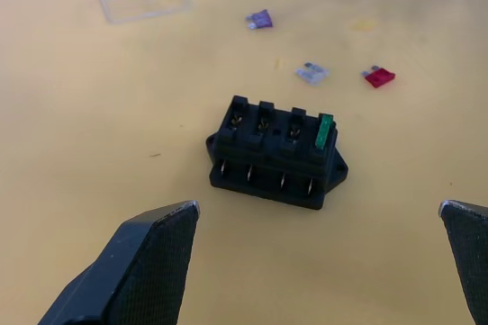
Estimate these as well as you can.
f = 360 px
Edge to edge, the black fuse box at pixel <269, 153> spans 47 mm.
